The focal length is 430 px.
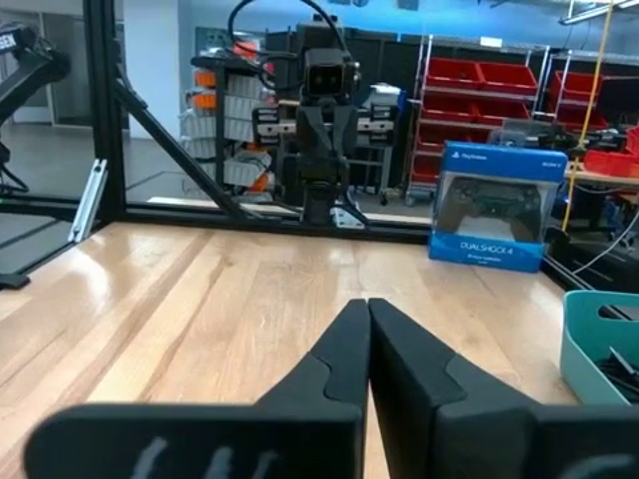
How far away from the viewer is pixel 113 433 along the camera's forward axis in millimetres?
36

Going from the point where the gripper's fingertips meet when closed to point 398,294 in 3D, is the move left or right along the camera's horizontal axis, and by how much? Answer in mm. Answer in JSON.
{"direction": "right", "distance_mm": 90}

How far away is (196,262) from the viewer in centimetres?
60.1

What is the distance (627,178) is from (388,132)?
2.29 m

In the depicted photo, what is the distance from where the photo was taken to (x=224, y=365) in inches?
15.24

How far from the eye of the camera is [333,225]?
750 millimetres

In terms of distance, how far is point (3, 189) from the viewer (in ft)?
2.48

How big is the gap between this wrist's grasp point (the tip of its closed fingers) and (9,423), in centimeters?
32.3

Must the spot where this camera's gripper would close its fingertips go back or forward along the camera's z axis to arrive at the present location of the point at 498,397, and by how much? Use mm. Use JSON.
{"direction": "back", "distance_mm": 51}

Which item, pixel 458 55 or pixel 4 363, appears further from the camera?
pixel 458 55

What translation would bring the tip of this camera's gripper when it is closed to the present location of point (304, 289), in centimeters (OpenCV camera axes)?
(-3.0, 4.4, 43.9)

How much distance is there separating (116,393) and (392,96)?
3466 millimetres

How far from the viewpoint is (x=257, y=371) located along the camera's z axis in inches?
15.06

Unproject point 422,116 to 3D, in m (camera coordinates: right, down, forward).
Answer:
(0.857, -1.023, 3.588)

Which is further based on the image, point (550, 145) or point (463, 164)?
point (550, 145)

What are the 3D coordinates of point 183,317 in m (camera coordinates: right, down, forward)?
(-0.146, 0.083, 0.461)

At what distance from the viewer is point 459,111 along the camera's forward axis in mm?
3641

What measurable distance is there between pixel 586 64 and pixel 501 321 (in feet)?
14.07

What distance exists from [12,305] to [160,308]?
0.500 ft

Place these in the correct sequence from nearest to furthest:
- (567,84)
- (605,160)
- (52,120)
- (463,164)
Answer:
(463,164), (605,160), (567,84), (52,120)

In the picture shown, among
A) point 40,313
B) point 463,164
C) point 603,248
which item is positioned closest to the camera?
point 40,313

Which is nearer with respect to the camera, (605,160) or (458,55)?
(605,160)

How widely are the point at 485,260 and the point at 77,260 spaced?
588 millimetres

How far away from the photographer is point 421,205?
381.4cm

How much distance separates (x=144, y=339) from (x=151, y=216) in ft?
1.23

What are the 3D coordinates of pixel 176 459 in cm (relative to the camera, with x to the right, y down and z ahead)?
(-1.2, 1.9, 3.6)

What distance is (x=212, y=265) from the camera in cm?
59.5
